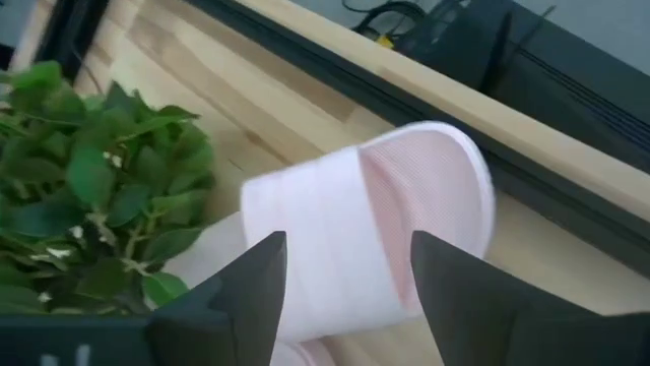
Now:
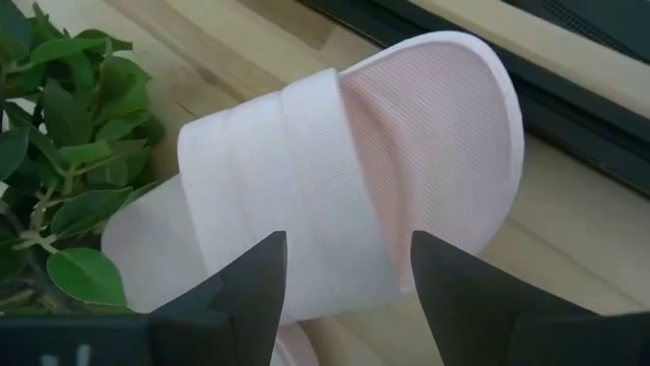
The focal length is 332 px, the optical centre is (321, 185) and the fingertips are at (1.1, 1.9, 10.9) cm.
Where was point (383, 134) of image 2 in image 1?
[391, 193]
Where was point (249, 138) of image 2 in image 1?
[295, 195]
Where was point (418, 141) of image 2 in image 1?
[417, 200]
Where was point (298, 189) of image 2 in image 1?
[327, 233]
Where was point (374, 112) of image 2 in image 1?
[385, 176]
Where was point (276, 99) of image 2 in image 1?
[315, 165]
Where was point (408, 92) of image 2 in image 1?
[408, 164]
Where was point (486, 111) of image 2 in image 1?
[464, 181]
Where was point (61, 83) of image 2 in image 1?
[152, 148]
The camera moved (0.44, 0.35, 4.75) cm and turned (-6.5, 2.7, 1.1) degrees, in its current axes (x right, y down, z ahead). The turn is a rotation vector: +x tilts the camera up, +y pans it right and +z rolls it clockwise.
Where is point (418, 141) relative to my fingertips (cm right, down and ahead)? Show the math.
In image 1: (417, 200)
Lens distortion: small
Corrected for the turn = (417, 200) rotated by (6.5, -2.7, -1.1) degrees = (400, 161)
Disparity in y = 161 - 141 = 20 px
Pixels from centre = 161 - 185 = -24 px
Depth = (focal length * move down - pixels from centre * move ahead) / disparity = (332 * 0.35 - (-24) * 4.75) / 20 = (116.2 - (-114)) / 20 = 230.2 / 20 = 11.5 cm
Right of the camera = (x - centre x) * depth / focal length = (418 - 321) * 11.5 / 332 = 3.4 cm
Down from the camera = (y - centre y) * depth / focal length = (141 - 185) * 11.5 / 332 = -1.5 cm
From the fingertips = (right, down, depth) - fingertips = (3.4, -1.5, 11.5) - (1.1, 1.9, 10.9) = (2.3, -3.4, 0.6) cm
Would the fingertips close on that exact spot? no
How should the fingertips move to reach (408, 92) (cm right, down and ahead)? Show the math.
In image 1: (408, 164)
Lens distortion: small
Corrected for the turn = (408, 164) rotated by (6.5, -2.7, -1.1) degrees = (392, 125)
Disparity in y = 125 - 92 = 33 px
Pixels from centre = 125 - 185 = -60 px
Depth = (focal length * move down - pixels from centre * move ahead) / disparity = (332 * 0.35 - (-60) * 4.75) / 33 = (116.2 - (-285)) / 33 = 401.2 / 33 = 12.2 cm
Right of the camera = (x - centre x) * depth / focal length = (408 - 321) * 12.2 / 332 = 3.2 cm
Down from the camera = (y - centre y) * depth / focal length = (92 - 185) * 12.2 / 332 = -3.4 cm
From the fingertips = (right, down, depth) - fingertips = (3.2, -3.4, 12.2) - (1.1, 1.9, 10.9) = (2.1, -5.3, 1.3) cm
Would the fingertips close on that exact spot? no
